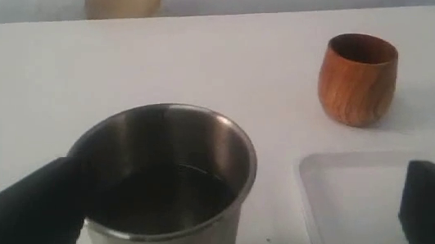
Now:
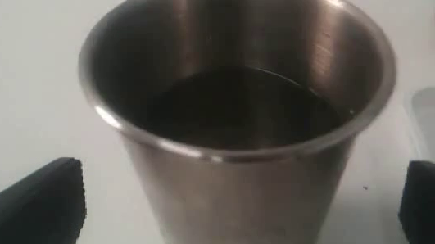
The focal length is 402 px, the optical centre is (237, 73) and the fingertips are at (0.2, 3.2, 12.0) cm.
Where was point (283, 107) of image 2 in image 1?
[199, 191]
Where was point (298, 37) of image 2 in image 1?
[204, 143]
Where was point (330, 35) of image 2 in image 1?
[223, 142]
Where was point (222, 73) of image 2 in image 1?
[154, 171]
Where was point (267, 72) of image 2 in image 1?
[185, 166]
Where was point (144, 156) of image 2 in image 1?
[101, 241]
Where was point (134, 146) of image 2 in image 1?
[95, 234]
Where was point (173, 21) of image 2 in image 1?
[118, 141]
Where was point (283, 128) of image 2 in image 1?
[195, 206]
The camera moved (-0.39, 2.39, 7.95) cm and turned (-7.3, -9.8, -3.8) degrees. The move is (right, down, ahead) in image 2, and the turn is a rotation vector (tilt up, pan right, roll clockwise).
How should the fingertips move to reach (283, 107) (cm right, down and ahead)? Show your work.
Same point in image 1: (199, 191)
Lens distortion: small
Without the rotation = (199, 191) rotated by (7.3, 9.8, 3.8) degrees = (262, 136)
Shift in y = 136 - 107 = 29 px
Pixels from centre = 136 - 73 = 63 px
Depth = (focal length · move down - pixels from centre · move ahead) / shift = (402 · 2.39 - 63 · 7.95) / 29 = (960.78 - 500.85) / 29 = 459.93 / 29 = 15.9 cm
Right of the camera = (x - centre x) · depth / focal length = (283 - 237) · 15.9 / 402 = 1.8 cm
Down from the camera = (y - centre y) · depth / focal length = (107 - 73) · 15.9 / 402 = 1.3 cm
Offset = (right, down, depth) - fingertips = (1.8, 1.3, 15.9) - (0.2, 3.2, 12.0) = (1.6, -1.9, 3.9) cm
Is that point where the fingertips would close? no
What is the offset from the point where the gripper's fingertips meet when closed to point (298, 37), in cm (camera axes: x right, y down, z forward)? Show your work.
Same point in image 1: (204, 143)
Lens distortion: small
Without the rotation = (204, 143) rotated by (7.3, 9.8, 3.8) degrees = (270, 91)
Shift in y = 91 - 37 = 54 px
Pixels from centre = 91 - 73 = 18 px
Depth = (focal length · move down - pixels from centre · move ahead) / shift = (402 · 2.39 - 18 · 7.95) / 54 = (960.78 - 143.1) / 54 = 817.68 / 54 = 15.1 cm
Right of the camera = (x - centre x) · depth / focal length = (298 - 237) · 15.1 / 402 = 2.3 cm
Down from the camera = (y - centre y) · depth / focal length = (37 - 73) · 15.1 / 402 = -1.4 cm
Offset = (right, down, depth) - fingertips = (2.3, -1.4, 15.1) - (0.2, 3.2, 12.0) = (2.1, -4.6, 3.1) cm
Is that point where the fingertips would close? no
